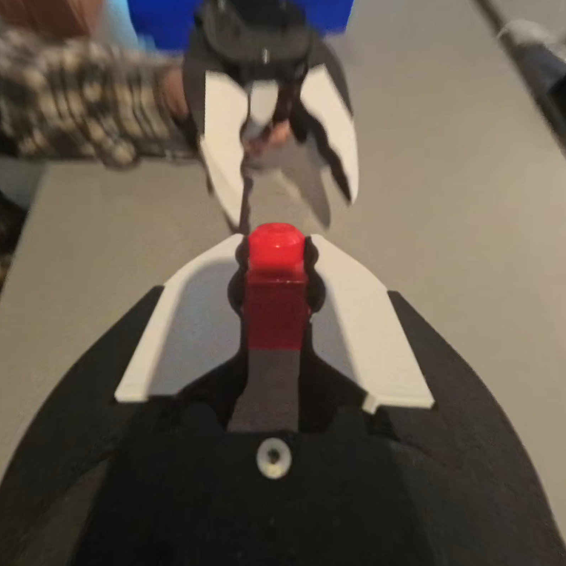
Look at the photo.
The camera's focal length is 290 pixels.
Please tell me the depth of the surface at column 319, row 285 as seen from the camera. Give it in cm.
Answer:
Roughly 9.7 centimetres.
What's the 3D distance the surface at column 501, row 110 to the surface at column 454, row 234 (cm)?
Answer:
About 19.4 centimetres, straight-line.
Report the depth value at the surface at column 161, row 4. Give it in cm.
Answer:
Its depth is about 30.7 centimetres.
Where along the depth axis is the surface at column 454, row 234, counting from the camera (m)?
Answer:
Estimated at 0.282 metres.
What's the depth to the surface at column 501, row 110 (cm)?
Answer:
Estimated at 33.6 centimetres.
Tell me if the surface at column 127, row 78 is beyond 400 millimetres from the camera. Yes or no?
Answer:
No.
